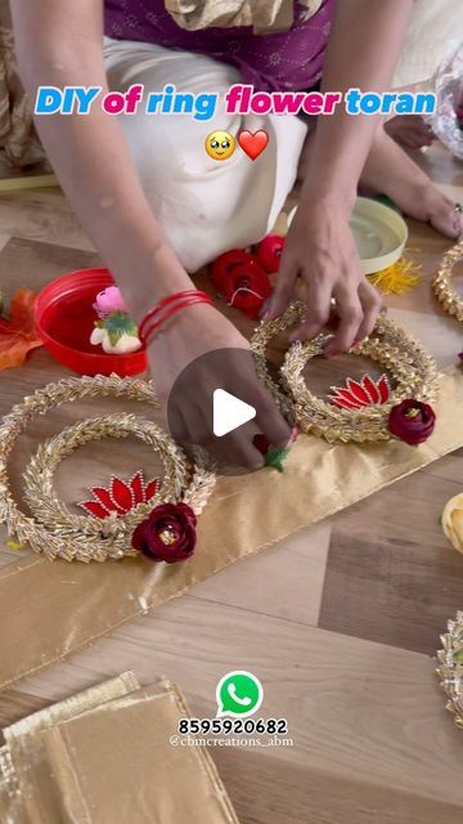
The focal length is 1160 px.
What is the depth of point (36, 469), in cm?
108.9
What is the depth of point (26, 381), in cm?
117.8
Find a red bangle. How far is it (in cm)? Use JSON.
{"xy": [170, 310], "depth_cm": 96.6}
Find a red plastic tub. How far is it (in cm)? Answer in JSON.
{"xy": [79, 325], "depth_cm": 122.1}
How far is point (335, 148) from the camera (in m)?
1.146
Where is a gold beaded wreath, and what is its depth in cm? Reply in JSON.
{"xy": [373, 348], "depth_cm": 122.4}
